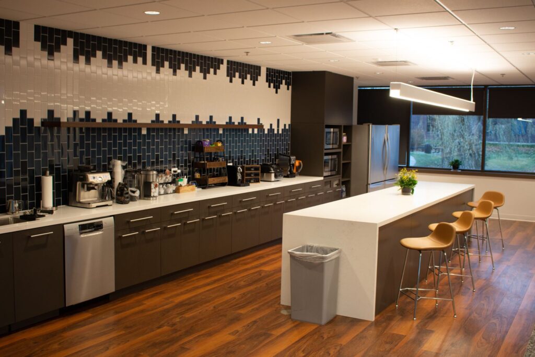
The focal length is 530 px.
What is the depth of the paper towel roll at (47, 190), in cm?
471.5
